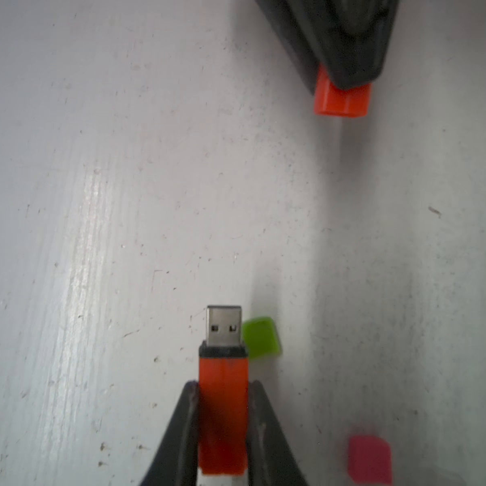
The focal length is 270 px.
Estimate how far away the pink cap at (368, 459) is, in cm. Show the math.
Physical size ≈ 2.1 cm
Edge pixels: (347, 459), (391, 459)
Size in pixels = 391 - 347 = 44 px
Distance = focal length * physical size / size in pixels = 270 * 2.1 / 44 = 12.9 cm
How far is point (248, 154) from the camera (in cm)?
15.9
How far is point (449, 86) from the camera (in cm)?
18.0
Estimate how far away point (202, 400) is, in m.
0.09
